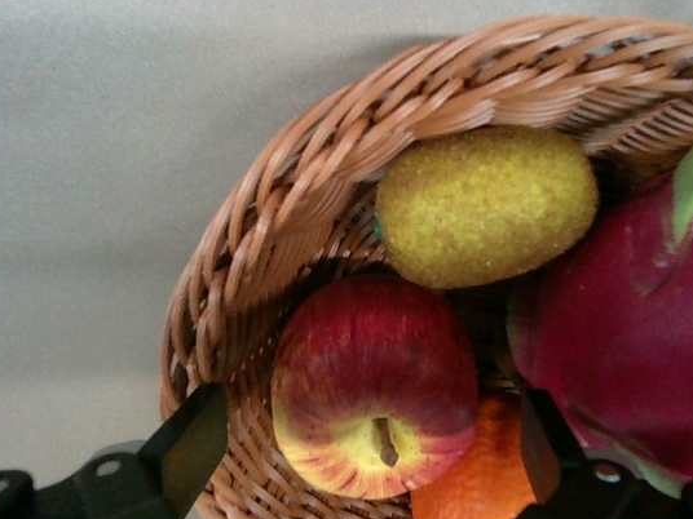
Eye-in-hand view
Slicing the image top to bottom at a point between the rough yellow-green fruit located at x=485, y=207 and the apple, would the rough yellow-green fruit located at x=485, y=207 be in the left or right half?
Answer:
right
From the camera's viewpoint, on which side of the rough yellow-green fruit located at x=485, y=207 is the apple not located: left or right?
Answer:
right
